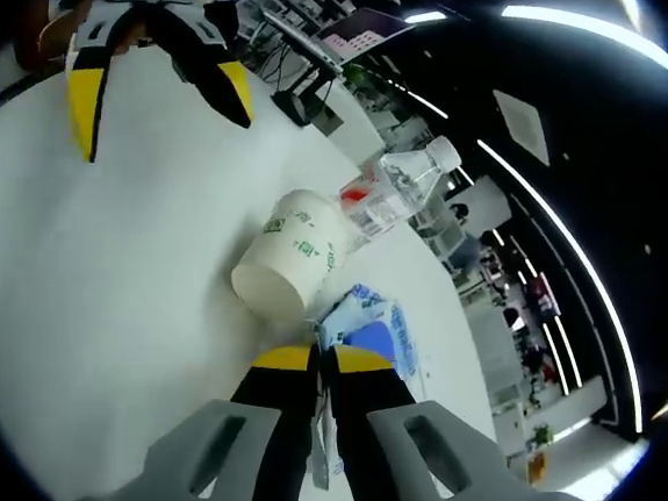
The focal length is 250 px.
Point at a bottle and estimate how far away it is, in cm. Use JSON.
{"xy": [395, 185], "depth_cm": 20.0}
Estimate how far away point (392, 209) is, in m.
0.208
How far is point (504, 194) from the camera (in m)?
4.064
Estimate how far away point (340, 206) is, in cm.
22.2
